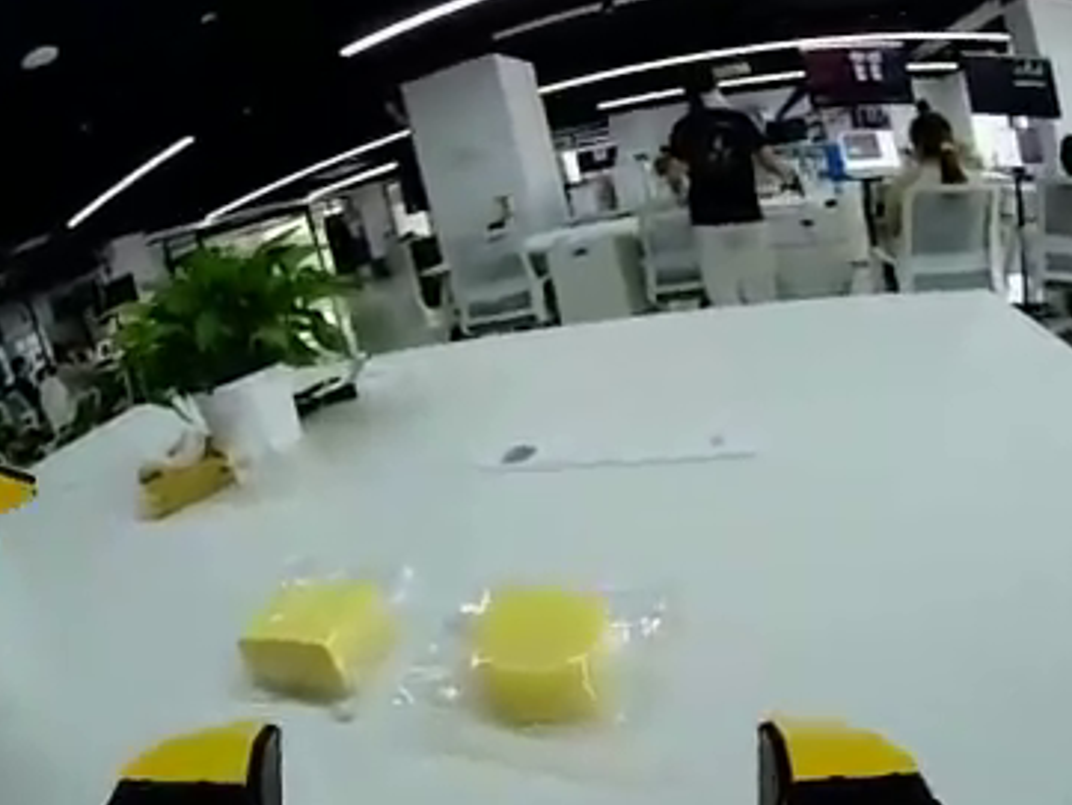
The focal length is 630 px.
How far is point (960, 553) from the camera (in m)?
0.336
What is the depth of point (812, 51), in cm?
252.2
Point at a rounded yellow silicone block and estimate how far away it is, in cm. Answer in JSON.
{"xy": [536, 637], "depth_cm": 33.1}
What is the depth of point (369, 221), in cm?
582.8
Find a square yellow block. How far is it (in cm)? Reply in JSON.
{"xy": [319, 637], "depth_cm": 37.1}
